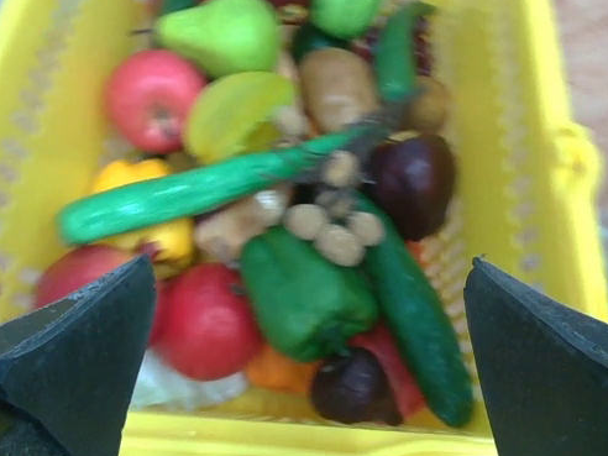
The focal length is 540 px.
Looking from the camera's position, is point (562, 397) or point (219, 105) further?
point (219, 105)

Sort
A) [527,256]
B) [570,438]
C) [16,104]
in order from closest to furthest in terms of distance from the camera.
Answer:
[570,438] → [527,256] → [16,104]

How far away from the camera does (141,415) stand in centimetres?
21.1

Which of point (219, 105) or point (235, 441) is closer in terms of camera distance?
point (235, 441)

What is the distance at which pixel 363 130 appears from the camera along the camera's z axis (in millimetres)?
376

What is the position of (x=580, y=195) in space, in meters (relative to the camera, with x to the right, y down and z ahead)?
(0.129, -0.015, 0.244)

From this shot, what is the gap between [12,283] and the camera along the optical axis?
1.010 ft

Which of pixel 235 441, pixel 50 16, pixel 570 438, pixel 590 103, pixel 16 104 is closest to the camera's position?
pixel 570 438

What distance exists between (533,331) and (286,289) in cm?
22.9

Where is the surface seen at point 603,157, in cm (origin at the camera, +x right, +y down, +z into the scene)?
(30.9, -7.3, 53.8)

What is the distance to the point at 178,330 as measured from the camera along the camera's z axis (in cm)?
33.8

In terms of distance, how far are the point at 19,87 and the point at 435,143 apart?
0.267 meters

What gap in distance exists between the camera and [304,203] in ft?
1.157

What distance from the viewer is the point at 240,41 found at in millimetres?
391

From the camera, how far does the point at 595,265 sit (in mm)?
230

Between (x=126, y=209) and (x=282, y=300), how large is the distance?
0.109m

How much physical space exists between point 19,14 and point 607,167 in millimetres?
529

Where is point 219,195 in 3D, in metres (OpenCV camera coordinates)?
(-0.055, -0.021, 0.347)

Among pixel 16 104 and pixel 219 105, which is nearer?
pixel 16 104

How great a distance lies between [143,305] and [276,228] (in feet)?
0.698

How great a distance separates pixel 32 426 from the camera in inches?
3.38

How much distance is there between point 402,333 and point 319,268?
0.067 metres

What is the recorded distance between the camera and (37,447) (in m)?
0.087
